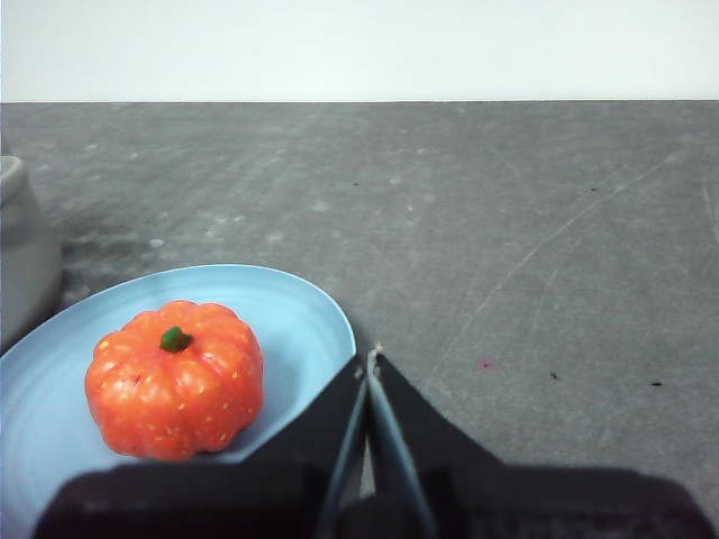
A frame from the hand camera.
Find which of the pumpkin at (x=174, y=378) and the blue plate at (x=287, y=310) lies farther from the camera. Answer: The blue plate
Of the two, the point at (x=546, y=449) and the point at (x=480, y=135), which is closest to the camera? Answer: The point at (x=546, y=449)
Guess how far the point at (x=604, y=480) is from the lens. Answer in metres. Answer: About 0.056 metres
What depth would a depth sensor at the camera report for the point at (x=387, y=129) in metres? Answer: About 0.638 metres
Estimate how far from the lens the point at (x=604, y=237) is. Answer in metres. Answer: About 0.396 metres
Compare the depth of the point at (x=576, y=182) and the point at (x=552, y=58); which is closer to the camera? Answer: The point at (x=576, y=182)
